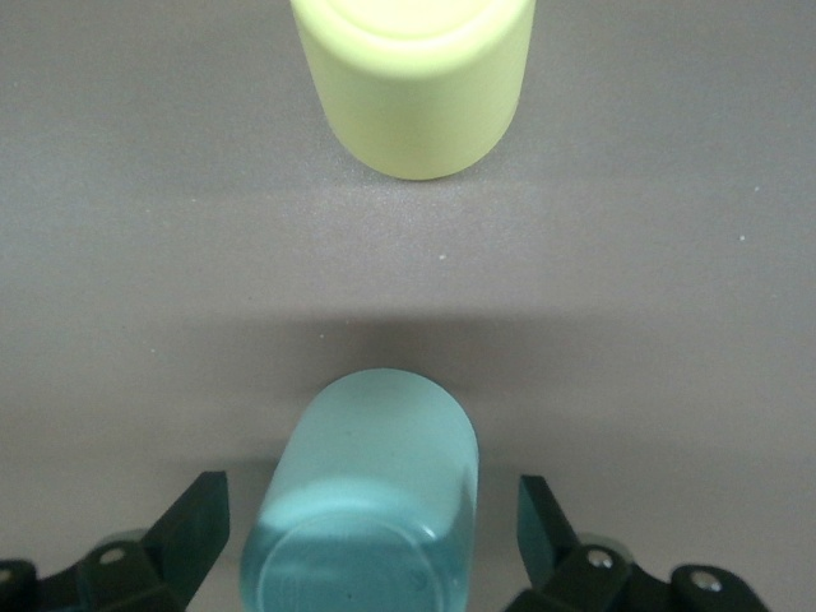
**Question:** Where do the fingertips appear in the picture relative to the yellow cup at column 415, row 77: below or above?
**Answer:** Below.

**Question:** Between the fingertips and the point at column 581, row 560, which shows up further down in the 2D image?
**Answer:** The point at column 581, row 560.

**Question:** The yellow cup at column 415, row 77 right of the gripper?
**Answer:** Yep.

